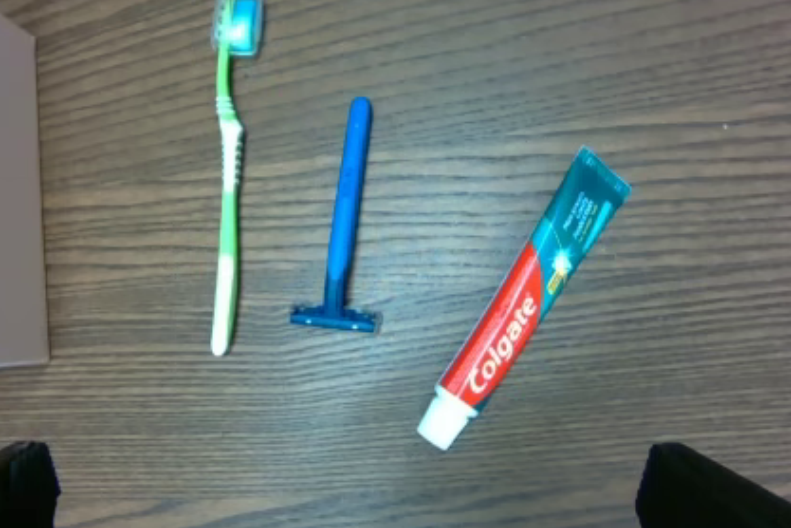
Query: Tallying items from right to left across the image, does the slanted toothpaste tube near (590, 196) get tallied before the blue razor near (332, 316)?
Result: yes
Query: From the camera's view, would pushing the green toothbrush near (236, 37) on its right side make it slide toward the slanted toothpaste tube near (590, 196)?
Result: no
Query: Which side of the green toothbrush near (236, 37) do I put my fingers on to slide it farther from the gripper, right or left, in the camera view?
Result: right
